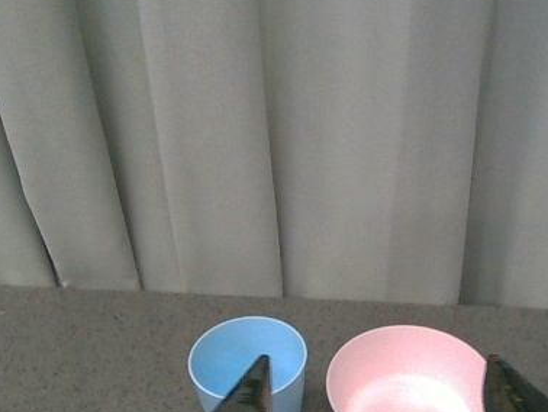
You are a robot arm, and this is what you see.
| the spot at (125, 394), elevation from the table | 0.0 inches. |
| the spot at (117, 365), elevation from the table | 0.0 inches. |
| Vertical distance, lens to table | 13.3 inches. |
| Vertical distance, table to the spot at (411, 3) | 10.6 inches. |
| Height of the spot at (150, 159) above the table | 5.5 inches. |
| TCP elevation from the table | 10.5 inches. |
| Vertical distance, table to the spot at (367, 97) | 7.9 inches. |
